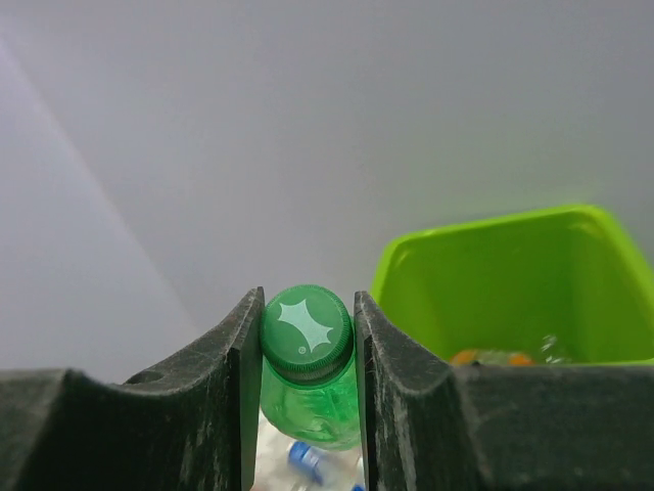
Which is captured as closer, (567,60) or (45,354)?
(567,60)

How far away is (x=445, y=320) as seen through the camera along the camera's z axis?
2.169ft

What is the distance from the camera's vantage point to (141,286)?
90.3 centimetres

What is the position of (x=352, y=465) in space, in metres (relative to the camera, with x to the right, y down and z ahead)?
(0.038, 0.383, 0.701)

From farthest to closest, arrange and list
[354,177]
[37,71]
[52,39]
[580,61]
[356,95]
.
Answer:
[37,71] → [52,39] → [354,177] → [356,95] → [580,61]

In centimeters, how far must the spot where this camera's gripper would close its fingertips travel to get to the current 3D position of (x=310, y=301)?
1.7

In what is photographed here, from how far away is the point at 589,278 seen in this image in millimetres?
535

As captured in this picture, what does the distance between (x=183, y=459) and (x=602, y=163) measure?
1.925ft

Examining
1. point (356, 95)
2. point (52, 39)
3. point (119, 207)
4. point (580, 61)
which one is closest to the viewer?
point (580, 61)

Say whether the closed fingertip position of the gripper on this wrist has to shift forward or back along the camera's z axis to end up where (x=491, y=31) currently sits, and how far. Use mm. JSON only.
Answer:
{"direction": "forward", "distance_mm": 314}

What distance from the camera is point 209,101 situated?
64.2 cm

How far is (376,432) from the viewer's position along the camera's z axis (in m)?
0.090

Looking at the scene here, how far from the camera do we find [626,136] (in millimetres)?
475

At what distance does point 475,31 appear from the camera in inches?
18.42

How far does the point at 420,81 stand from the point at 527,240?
0.265 m

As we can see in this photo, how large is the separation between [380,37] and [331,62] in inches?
2.92

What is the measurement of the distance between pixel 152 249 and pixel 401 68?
66.9 cm

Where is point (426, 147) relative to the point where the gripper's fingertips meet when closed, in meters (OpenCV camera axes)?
(0.142, -0.162, 0.416)

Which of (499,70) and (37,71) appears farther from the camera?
(37,71)

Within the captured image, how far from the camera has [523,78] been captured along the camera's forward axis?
47.8cm

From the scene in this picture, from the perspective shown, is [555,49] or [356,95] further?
[356,95]

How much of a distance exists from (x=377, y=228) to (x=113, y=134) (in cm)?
52.8

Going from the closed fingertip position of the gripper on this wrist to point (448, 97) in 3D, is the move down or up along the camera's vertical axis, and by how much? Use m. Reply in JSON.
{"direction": "up", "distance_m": 0.216}

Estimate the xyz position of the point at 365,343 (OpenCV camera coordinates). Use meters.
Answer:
(0.009, 0.025, 0.105)

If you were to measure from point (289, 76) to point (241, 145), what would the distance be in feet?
0.493

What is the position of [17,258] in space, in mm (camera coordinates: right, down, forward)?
(-547, 17, 693)

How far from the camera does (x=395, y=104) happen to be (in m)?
0.546
